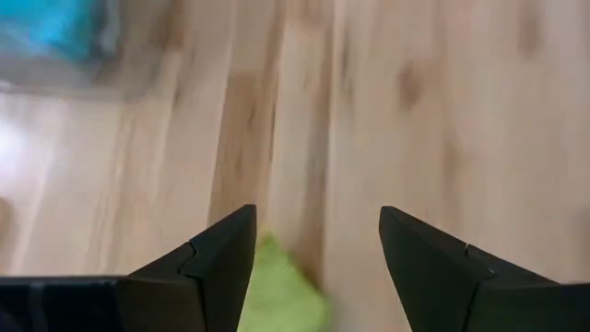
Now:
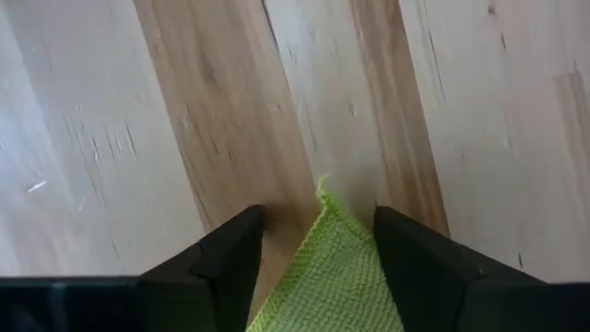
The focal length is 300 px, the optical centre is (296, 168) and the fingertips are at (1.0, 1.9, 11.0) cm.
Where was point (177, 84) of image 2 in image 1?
[224, 167]
